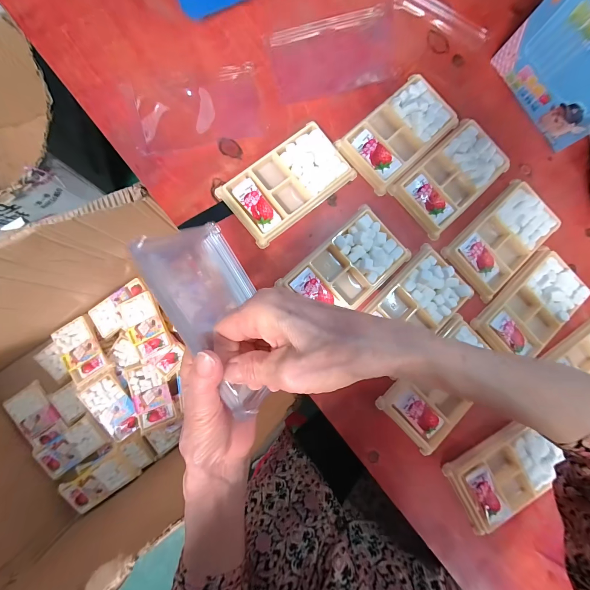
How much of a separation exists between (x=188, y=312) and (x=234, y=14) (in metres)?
0.355

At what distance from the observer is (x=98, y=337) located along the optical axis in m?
0.595

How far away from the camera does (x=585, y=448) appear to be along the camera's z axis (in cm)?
17.8

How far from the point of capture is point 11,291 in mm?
429

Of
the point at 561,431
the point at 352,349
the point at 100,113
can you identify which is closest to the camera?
the point at 352,349

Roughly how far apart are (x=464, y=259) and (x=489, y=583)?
352 mm

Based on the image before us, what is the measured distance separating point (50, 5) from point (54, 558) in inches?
31.53

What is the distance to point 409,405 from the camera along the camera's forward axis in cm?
29.6

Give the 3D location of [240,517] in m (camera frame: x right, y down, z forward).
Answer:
(-0.048, 0.198, 0.249)

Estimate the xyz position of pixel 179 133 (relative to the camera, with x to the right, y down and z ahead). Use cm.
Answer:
(-12.5, -17.6, 30.5)

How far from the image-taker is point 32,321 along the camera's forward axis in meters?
0.529

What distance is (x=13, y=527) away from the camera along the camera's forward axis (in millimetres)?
577

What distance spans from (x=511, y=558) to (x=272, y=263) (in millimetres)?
420

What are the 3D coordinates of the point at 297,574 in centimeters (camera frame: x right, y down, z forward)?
(0.3, 31.1, 31.1)

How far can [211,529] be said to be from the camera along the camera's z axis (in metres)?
0.224

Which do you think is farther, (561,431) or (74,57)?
(74,57)

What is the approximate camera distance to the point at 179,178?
30.1 centimetres

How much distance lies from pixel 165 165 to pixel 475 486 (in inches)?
18.46

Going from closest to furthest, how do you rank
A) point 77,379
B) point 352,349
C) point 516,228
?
point 352,349 → point 516,228 → point 77,379

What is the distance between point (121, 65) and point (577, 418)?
506 millimetres

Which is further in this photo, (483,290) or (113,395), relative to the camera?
(113,395)

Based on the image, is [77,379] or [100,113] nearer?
[100,113]

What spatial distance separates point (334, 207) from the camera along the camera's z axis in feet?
1.032
